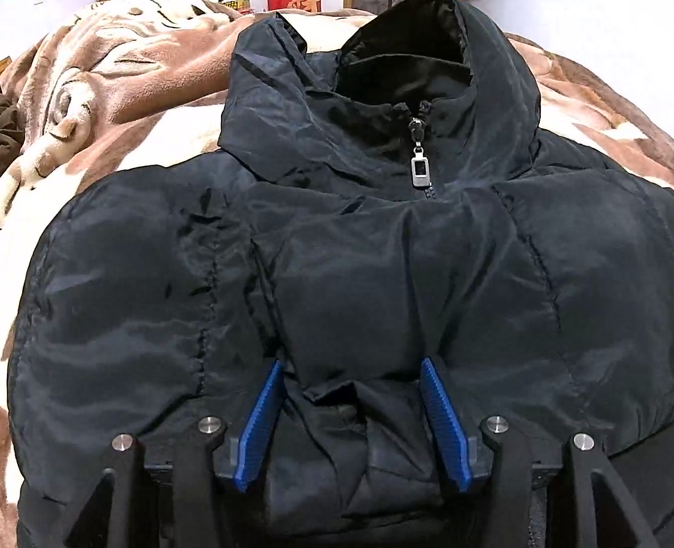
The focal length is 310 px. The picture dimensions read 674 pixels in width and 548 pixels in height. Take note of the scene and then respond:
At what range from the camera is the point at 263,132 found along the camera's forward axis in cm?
17.9

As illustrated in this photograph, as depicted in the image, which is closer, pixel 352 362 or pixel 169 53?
pixel 352 362

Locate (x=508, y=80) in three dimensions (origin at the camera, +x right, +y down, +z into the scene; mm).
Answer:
(126, -146, 172)

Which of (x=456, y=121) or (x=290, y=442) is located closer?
(x=290, y=442)

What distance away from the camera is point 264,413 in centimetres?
8.3

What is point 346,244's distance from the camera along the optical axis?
116 millimetres

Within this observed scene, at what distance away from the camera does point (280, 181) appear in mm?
165

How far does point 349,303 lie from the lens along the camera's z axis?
0.106 metres

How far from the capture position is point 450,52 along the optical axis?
0.697ft

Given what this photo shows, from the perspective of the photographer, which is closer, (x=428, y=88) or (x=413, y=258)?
(x=413, y=258)

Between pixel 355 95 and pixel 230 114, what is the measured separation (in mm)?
96

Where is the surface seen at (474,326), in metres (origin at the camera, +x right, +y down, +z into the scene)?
(0.052, 0.020, 0.108)

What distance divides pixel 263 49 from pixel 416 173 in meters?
0.179

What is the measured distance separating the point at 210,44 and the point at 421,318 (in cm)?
51.2

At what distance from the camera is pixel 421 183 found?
6.46 inches

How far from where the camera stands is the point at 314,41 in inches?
15.11

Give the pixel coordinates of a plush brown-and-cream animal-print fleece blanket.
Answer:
(117, 69)

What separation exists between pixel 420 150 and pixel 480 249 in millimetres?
87
